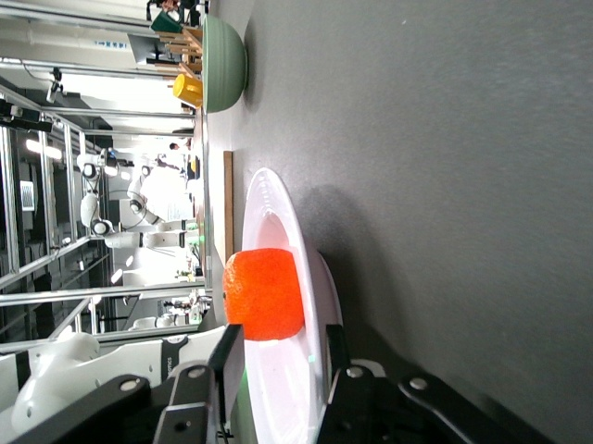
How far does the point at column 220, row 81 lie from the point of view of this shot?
47.3 centimeters or so.
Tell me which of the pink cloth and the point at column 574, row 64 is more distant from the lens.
No pink cloth in view, so I can't say.
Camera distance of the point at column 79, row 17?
The camera is 129.3 centimeters from the point at column 79, row 17.
